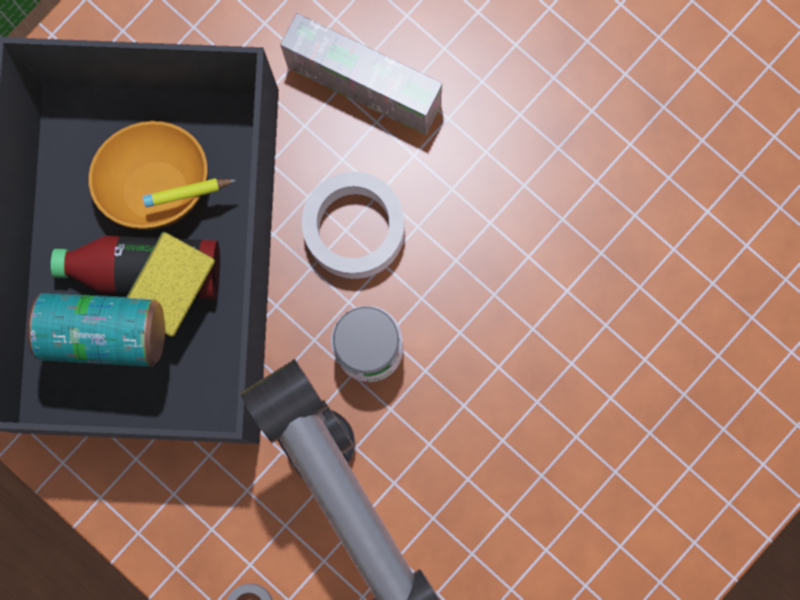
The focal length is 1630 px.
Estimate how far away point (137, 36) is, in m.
1.764
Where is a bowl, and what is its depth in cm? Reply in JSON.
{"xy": [146, 172], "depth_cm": 173.8}
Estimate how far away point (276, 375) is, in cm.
145.9
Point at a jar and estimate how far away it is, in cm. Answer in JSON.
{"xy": [367, 343], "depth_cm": 162.0}
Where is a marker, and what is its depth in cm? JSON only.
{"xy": [185, 192], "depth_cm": 167.0}
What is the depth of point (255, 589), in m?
1.674
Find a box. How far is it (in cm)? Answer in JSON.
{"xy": [361, 73], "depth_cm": 166.1}
